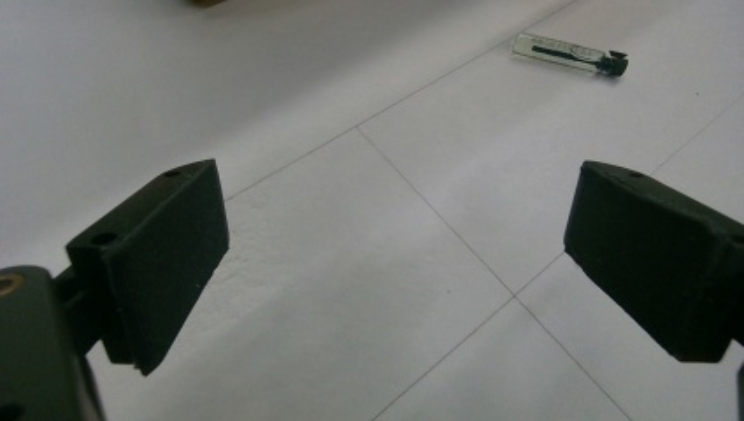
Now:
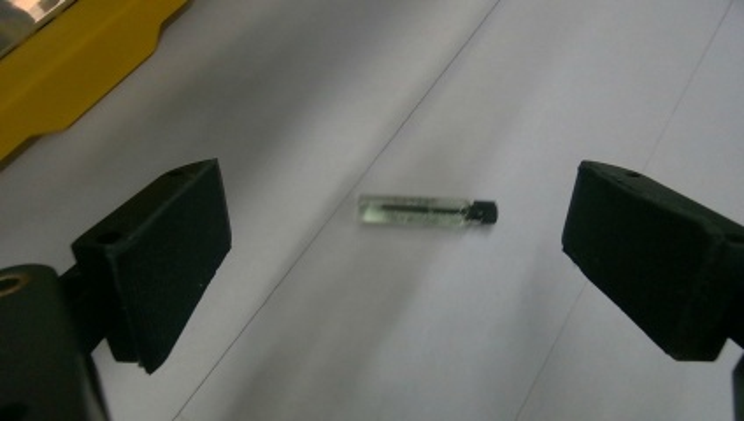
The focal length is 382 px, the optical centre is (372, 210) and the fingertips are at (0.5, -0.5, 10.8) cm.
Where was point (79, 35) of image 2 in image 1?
out of view
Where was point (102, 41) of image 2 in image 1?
out of view
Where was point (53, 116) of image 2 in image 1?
out of view
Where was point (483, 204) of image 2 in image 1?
[616, 57]
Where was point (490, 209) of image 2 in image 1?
[622, 61]
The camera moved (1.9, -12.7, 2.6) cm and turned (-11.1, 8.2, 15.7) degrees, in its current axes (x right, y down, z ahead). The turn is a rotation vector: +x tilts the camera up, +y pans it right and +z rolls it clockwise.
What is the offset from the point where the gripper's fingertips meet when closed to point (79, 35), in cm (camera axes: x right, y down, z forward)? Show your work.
Same point in image 1: out of view, so can't triangulate
Estimated depth ≈ 13.6 cm
Right of the camera = (x - centre x) × depth / focal length = (79 - 372) × 13.6 / 382 = -10.4 cm
Down from the camera = (y - centre y) × depth / focal length = (35 - 210) × 13.6 / 382 = -6.2 cm
From the fingertips = (right, down, depth) - fingertips = (-10.4, -6.2, 13.6) - (0.5, -0.5, 10.8) = (-10.9, -5.7, 2.8) cm
If I closed now, would that point be between the fingertips? no
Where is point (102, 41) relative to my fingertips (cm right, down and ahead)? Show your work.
Same point in image 1: out of view, so can't triangulate
Estimated depth ≈ 14.1 cm
Right of the camera = (x - centre x) × depth / focal length = (102 - 372) × 14.1 / 382 = -10.0 cm
Down from the camera = (y - centre y) × depth / focal length = (41 - 210) × 14.1 / 382 = -6.2 cm
From the fingertips = (right, down, depth) - fingertips = (-10.0, -6.2, 14.1) - (0.5, -0.5, 10.8) = (-10.5, -5.7, 3.3) cm
If I closed now, would that point be between the fingertips? no
